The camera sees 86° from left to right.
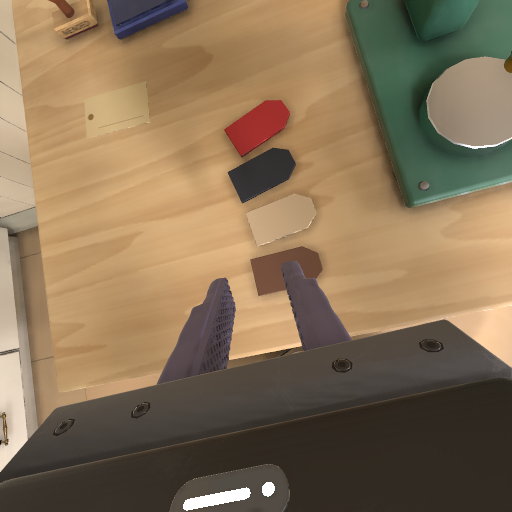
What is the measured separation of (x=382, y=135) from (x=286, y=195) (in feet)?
0.378

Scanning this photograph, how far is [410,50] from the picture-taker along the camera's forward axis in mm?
266

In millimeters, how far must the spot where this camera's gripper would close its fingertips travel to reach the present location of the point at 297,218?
125

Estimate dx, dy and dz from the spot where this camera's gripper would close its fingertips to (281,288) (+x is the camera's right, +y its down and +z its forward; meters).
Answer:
(0.025, 0.013, 0.097)

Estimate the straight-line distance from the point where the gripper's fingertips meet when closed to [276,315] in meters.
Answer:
0.109

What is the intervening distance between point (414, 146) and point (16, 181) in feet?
3.907

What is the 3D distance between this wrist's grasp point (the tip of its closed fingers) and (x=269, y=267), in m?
0.102

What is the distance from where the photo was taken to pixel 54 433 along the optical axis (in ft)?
0.221

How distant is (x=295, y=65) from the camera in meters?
0.306

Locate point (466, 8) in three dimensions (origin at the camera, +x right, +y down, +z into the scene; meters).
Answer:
(0.181, -0.213, 0.234)

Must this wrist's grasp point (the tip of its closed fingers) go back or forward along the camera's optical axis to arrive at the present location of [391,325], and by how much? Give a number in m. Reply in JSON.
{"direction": "forward", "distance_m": 0.078}

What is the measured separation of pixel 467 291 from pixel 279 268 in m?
0.177

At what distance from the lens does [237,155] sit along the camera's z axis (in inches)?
12.16

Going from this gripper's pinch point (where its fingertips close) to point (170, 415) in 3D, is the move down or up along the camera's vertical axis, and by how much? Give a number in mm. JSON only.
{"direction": "down", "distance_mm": 17}

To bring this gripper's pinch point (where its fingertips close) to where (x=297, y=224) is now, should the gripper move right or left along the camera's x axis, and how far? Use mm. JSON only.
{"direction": "right", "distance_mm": 42}

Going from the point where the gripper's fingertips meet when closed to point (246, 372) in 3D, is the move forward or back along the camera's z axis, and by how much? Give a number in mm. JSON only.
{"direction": "back", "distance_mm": 114}

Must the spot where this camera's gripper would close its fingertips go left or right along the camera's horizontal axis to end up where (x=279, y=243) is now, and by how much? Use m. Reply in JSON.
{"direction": "right", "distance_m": 0.024}

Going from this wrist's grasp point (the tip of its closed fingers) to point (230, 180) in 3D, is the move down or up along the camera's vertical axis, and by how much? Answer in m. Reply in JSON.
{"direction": "up", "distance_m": 0.106}

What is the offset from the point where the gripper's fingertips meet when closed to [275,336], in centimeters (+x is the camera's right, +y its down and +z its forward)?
(1.9, 6.3, 9.7)

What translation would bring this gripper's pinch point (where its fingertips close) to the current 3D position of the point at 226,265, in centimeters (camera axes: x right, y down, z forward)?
(-3.4, -1.0, 11.4)
